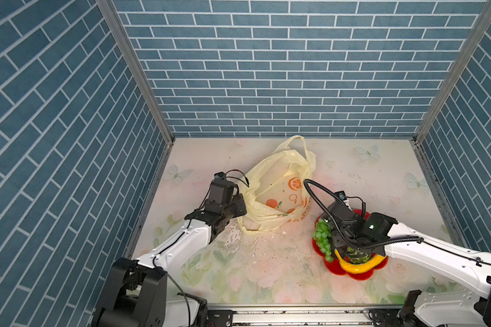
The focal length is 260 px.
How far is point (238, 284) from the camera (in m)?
0.83
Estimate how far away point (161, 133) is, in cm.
121.0
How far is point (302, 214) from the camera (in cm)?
92.2
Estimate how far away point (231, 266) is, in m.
0.86
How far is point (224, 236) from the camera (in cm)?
92.8
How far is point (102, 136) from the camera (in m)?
0.81
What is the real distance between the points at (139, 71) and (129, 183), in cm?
42.0
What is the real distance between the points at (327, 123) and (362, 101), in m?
0.18
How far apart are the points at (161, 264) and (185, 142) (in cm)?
85.8
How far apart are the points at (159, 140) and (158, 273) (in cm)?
88.7
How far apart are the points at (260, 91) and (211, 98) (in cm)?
21.3
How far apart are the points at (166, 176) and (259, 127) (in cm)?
45.6
